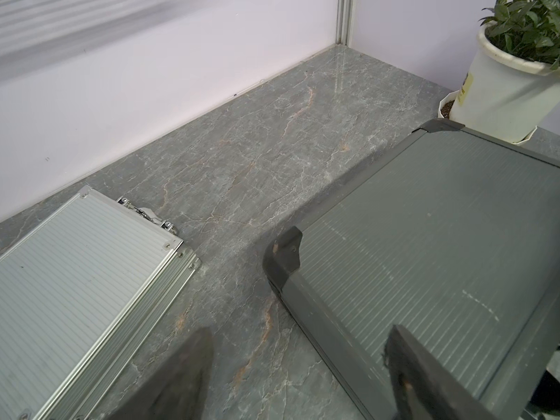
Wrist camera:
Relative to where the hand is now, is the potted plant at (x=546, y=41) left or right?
right
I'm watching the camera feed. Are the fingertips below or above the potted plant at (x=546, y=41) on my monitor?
below
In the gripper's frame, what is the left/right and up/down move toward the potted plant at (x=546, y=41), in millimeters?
314 mm to the right, then 128 mm up
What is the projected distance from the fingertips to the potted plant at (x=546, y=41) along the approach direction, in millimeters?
about 285 mm
